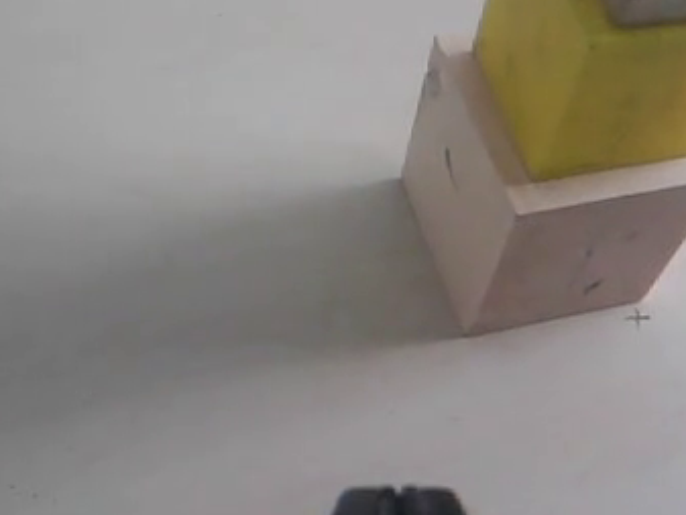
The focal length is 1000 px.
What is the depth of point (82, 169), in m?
0.391
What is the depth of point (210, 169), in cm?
40.2
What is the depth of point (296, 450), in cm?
34.2
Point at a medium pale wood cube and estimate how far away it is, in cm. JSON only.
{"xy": [526, 251], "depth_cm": 33.5}
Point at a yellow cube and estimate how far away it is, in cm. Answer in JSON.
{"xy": [597, 96], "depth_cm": 29.4}
